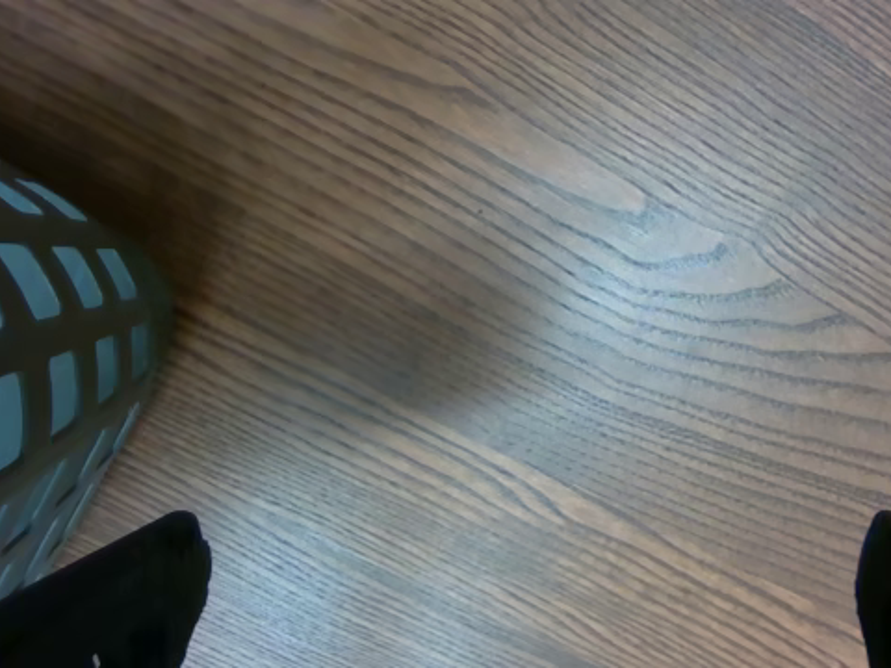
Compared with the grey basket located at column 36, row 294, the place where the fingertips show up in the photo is lower.
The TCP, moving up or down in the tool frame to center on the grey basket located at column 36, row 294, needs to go 2.1 cm up.
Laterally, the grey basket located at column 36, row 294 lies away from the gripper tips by 10.6 cm left.
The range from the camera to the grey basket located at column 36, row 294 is 13.6 cm.
